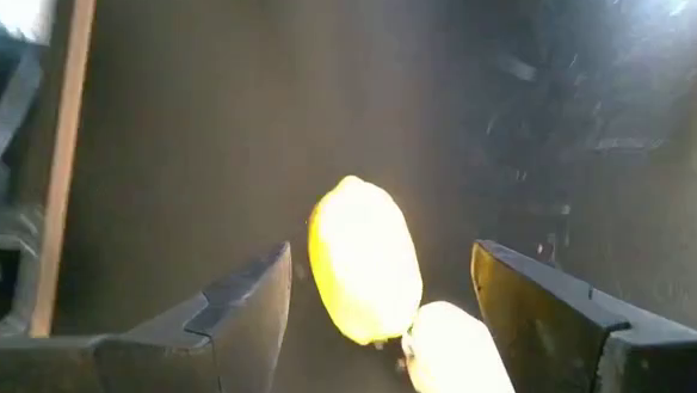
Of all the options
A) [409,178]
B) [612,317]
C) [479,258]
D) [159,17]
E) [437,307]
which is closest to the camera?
[612,317]

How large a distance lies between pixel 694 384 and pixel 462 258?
146 millimetres

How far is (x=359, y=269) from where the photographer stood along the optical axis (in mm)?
148

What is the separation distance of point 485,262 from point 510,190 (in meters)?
0.111

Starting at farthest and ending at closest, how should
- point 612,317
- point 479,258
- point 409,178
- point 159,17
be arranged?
point 159,17 → point 409,178 → point 479,258 → point 612,317

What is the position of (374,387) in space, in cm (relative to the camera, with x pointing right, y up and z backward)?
(1.2, -9.0, -18.4)

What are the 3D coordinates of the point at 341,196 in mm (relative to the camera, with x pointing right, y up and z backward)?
(-3, 0, -163)

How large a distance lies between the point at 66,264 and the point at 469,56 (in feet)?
0.791

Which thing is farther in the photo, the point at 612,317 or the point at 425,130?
the point at 425,130

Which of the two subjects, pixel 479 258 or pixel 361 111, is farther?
pixel 361 111

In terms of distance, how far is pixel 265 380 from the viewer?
0.276 ft

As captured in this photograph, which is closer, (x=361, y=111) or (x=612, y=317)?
(x=612, y=317)

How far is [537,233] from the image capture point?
0.190 metres

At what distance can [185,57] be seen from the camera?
0.219 metres

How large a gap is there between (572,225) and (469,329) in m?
0.075

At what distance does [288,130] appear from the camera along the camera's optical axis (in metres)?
0.207

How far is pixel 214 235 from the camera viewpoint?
201 mm

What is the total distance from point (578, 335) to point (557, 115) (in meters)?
0.165

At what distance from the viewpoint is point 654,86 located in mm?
197

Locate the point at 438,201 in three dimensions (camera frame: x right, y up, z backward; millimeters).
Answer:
(45, -2, -195)

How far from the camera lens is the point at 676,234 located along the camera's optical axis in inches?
7.28

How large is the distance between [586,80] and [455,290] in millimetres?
130

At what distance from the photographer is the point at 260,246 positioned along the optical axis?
0.198 meters
